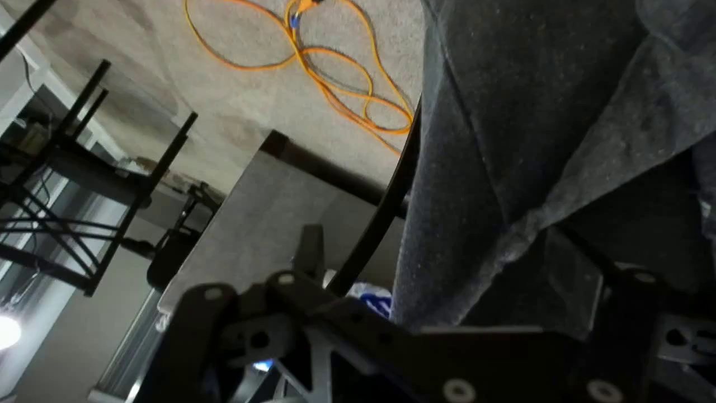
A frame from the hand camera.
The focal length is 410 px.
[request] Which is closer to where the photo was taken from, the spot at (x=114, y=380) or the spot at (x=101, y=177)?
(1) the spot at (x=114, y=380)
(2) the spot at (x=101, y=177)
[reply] (2) the spot at (x=101, y=177)
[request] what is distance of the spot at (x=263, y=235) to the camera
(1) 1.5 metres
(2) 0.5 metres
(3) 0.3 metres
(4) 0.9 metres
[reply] (1) 1.5 metres
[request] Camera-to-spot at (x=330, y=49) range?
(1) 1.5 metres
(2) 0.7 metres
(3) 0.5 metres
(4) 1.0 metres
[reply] (4) 1.0 metres
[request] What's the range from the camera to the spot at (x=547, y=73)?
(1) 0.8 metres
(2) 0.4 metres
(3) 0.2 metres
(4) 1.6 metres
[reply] (3) 0.2 metres
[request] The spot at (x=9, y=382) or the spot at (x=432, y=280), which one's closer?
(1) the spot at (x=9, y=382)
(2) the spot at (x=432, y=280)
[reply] (2) the spot at (x=432, y=280)
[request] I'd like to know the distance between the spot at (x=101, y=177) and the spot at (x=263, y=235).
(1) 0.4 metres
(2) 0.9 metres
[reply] (2) 0.9 metres
